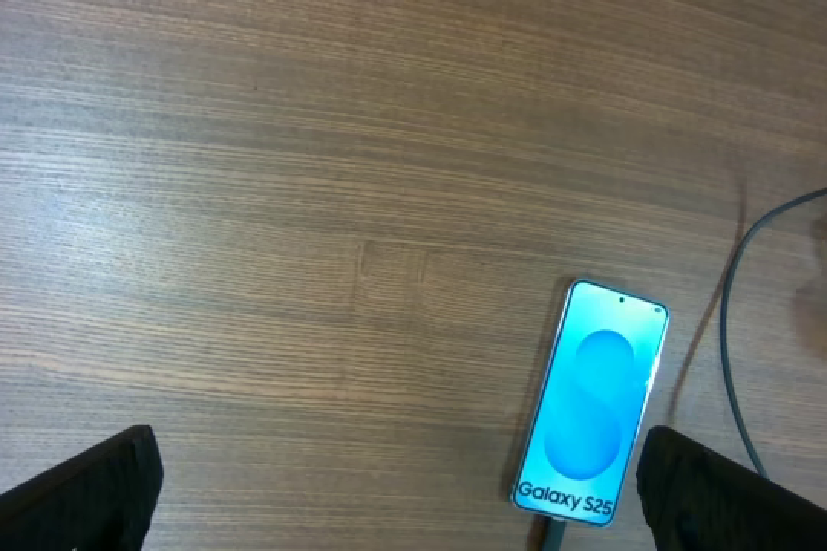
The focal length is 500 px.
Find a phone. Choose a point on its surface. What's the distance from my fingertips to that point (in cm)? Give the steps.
Where the fingertips would meet: at (400, 452), depth ≈ 9.5 cm
Phone: at (604, 361), depth ≈ 31.0 cm
Ahead = object depth − fingertip depth = 31.0 − 9.5 = 21.5 cm
Right of the fingertips ≈ 12.5 cm
Down from the fingertips ≈ 1.9 cm
Straight-line distance = √(ahead² + right² + down²) = √(21.5² + 12.5² + 1.9²) = 24.9 cm
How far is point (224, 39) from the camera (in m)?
0.28
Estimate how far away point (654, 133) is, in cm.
32.5
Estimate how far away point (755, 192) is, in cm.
33.9
